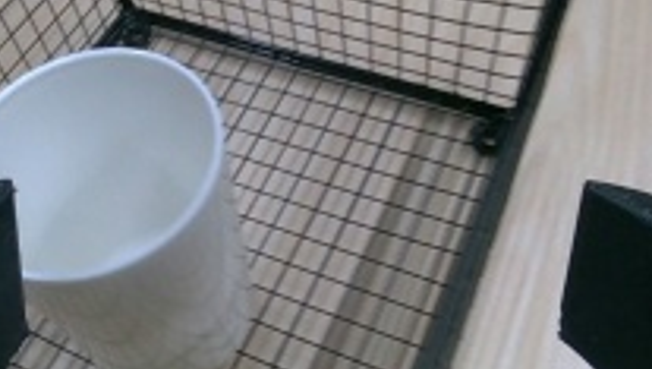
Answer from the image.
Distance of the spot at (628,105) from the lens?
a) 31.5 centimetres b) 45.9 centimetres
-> a
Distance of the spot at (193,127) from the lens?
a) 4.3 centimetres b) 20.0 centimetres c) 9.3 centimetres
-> b
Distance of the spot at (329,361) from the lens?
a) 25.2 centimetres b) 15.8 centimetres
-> a
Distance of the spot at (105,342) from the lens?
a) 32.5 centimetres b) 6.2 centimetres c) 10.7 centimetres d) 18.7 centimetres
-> d
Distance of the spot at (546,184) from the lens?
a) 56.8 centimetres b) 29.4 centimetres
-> b
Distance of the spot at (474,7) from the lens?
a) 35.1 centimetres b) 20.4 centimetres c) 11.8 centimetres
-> a
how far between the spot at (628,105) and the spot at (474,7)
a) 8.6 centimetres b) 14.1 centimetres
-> a
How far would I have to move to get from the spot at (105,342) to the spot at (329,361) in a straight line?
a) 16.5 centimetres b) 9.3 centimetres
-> b
